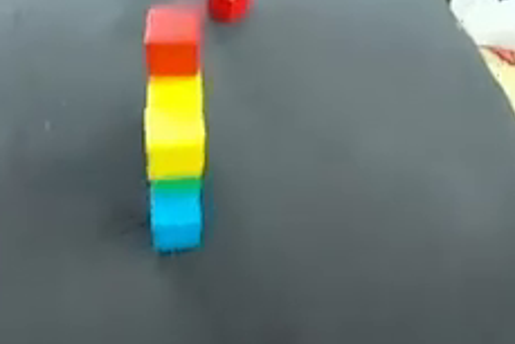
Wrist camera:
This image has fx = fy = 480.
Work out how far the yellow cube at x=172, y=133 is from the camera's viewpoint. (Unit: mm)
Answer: About 251 mm.
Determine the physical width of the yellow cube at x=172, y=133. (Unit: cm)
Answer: About 3.0 cm.
